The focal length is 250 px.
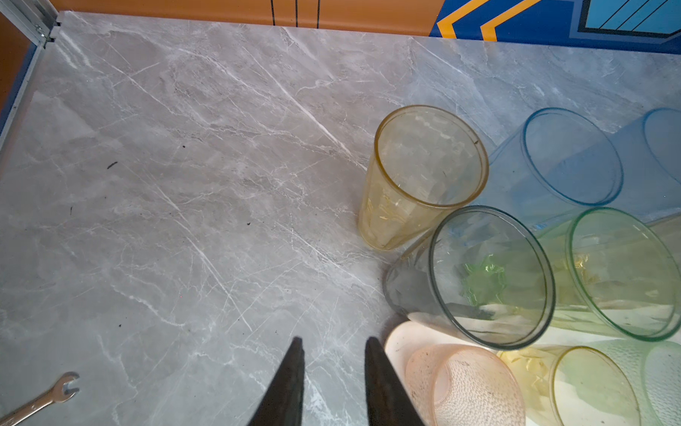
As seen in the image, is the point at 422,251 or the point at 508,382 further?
the point at 508,382

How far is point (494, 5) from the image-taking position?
1.381 ft

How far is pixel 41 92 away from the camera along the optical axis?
1.000 ft

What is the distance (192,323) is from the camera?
0.252 m

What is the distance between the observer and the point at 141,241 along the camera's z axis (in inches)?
10.57

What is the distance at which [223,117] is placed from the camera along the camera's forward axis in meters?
0.328

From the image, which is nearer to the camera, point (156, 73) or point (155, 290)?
point (155, 290)

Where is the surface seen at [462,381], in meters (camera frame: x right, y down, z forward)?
(0.118, 0.153, 0.251)

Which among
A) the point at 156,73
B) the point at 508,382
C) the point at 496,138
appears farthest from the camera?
the point at 496,138

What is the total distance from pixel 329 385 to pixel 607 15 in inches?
28.39

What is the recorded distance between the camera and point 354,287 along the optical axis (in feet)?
0.933

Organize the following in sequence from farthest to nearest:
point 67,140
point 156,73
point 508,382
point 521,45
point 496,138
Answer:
point 521,45 → point 496,138 → point 156,73 → point 67,140 → point 508,382

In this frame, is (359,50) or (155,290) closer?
(155,290)

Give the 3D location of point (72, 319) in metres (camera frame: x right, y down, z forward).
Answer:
(-0.257, 0.096, 0.239)

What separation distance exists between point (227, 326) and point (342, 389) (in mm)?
129

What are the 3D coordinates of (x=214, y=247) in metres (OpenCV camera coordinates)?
(-0.140, 0.036, 0.276)

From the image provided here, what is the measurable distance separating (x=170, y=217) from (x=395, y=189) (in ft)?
0.833

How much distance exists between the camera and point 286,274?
10.95 inches

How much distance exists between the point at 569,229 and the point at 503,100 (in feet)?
0.997

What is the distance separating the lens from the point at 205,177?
30.0cm

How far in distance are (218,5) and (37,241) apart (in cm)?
37.4

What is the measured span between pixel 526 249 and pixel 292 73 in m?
0.348

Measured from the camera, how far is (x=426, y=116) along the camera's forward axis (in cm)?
20.1
